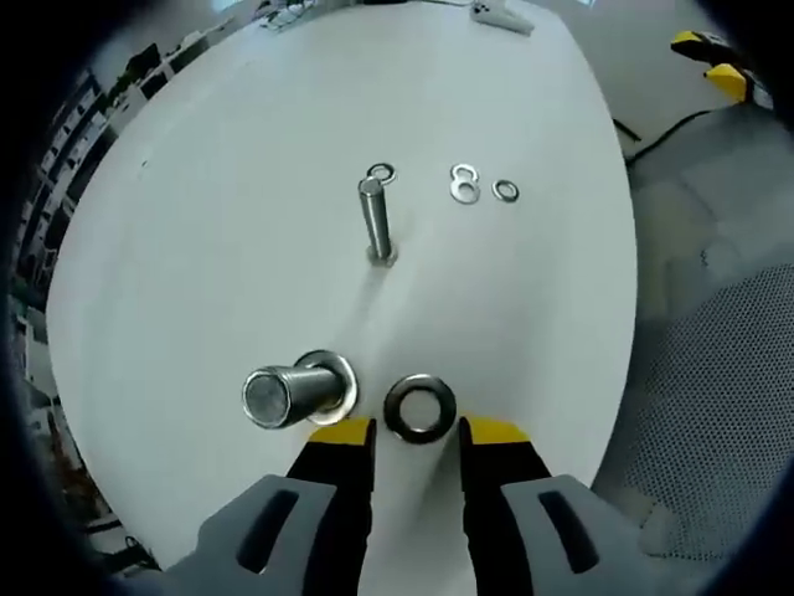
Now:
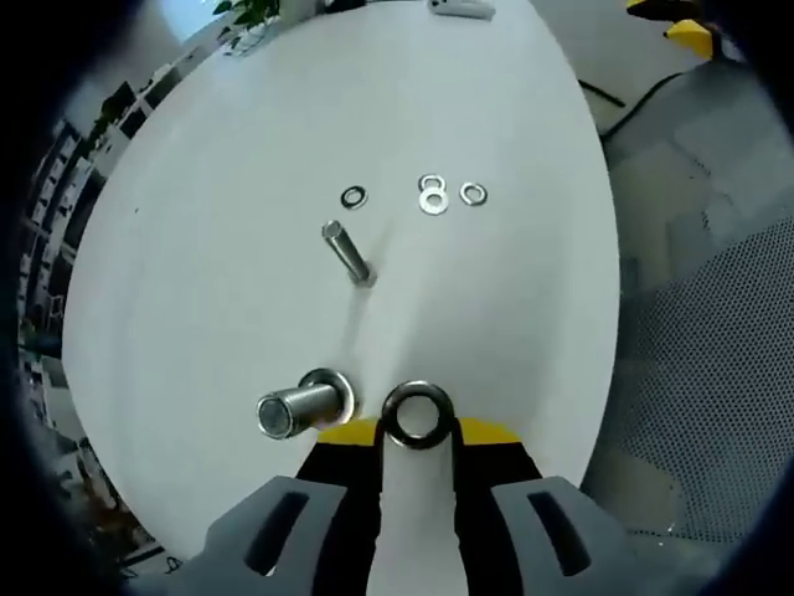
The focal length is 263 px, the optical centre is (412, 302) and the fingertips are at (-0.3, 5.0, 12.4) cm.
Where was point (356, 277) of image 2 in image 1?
[376, 254]
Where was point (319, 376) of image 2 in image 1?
[319, 359]
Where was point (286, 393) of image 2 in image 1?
[284, 370]
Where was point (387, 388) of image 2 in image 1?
[390, 380]
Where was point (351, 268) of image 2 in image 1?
[375, 241]
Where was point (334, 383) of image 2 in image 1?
[335, 368]
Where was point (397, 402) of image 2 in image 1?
[400, 395]
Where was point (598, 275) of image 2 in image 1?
[616, 289]
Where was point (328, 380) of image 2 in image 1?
[328, 365]
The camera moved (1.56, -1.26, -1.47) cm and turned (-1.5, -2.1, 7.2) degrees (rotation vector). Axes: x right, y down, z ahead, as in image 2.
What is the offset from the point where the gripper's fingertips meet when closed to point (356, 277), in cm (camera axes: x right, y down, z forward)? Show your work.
Match in image 1: (376, 254)
Lens distortion: small
With the camera's turn undone = (376, 254) rotated by (1.5, 2.1, -7.2) degrees = (379, 251)
Shift in y = 251 - 277 = -26 px
Pixels from centre = 251 - 302 = -51 px
Depth = (focal length * move down - pixels from centre * move ahead) / shift = (263 * (-1.26) - (-51) * (-1.47)) / (-26) = (-331.38 - 74.97) / (-26) = -406.35 / (-26) = 15.6 cm
Right of the camera = (x - centre x) * depth / focal length = (356 - 412) * 15.6 / 263 = -3.3 cm
Down from the camera = (y - centre y) * depth / focal length = (277 - 302) * 15.6 / 263 = -1.5 cm
From the fingertips = (right, down, depth) - fingertips = (-3.3, -1.5, 15.6) - (-0.3, 5.0, 12.4) = (-3.0, -6.5, 3.2) cm
Between the fingers? no
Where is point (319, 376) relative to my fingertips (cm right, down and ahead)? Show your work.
Match in image 1: (319, 359)
Lens distortion: too large to triangulate
Depth by eye: about 14.2 cm
Right of the camera: about -5.4 cm
Down from the camera: about 4.3 cm
From the fingertips = (right, down, depth) - fingertips = (-5.4, 4.3, 14.2) - (-0.3, 5.0, 12.4) = (-5.1, -0.7, 1.8) cm
Between the fingers? no
